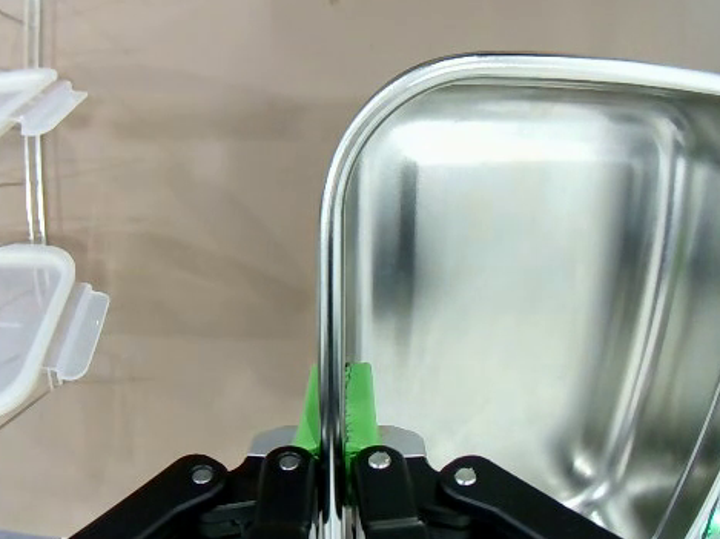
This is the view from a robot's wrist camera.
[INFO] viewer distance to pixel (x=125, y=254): 14.0 inches
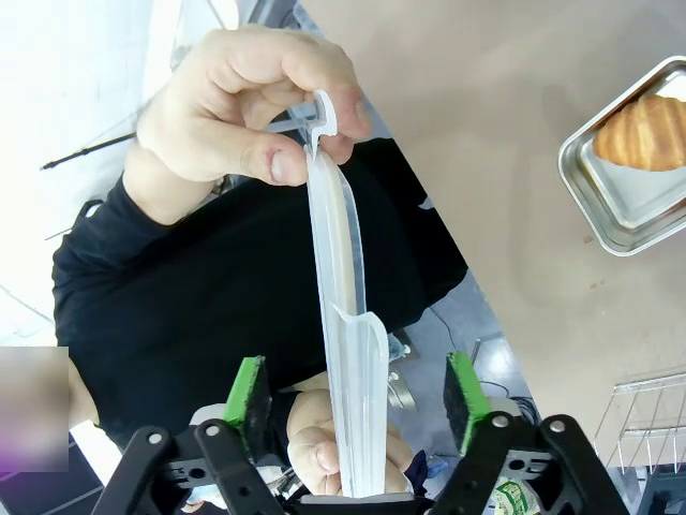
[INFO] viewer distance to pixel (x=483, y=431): 3.5 inches
